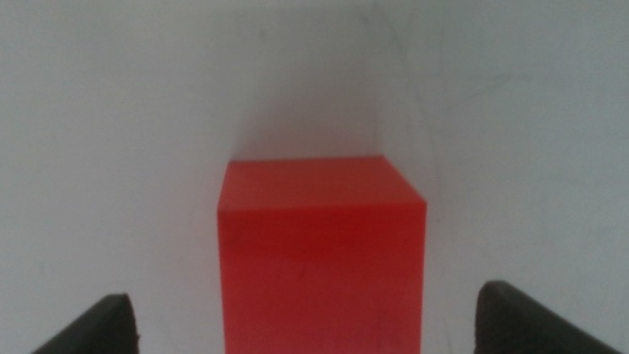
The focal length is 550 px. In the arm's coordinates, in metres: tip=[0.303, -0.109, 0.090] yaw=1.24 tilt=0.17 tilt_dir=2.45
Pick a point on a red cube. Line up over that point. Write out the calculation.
Red cube: pixel (318, 277)
Going straight down, the gripper lands at: (312, 303)
Offset right in the picture ≈ 0.002 m
Offset up in the picture ≈ 0.007 m
Picture right, in the arm's axes = (cos(yaw), sin(yaw)) = (cos(1.24), sin(1.24)) = (0.325, 0.946)
Picture up, in the arm's axes = (-sin(yaw), cos(yaw)) = (-0.946, 0.325)
Move = offset right × picture right + offset up × picture up = 0.002 × (0.325, 0.946) + 0.007 × (-0.946, 0.325) = (-0.006, 0.004) m
Goal = tip + move = (0.303, -0.109) + (-0.006, 0.004) = (0.297, -0.105) m
Distance to move = √((-0.006)² + 0.004²) = 0.007 m
Lined up to begin with (within 0.02 m)? 0.007 < 0.02, so yes
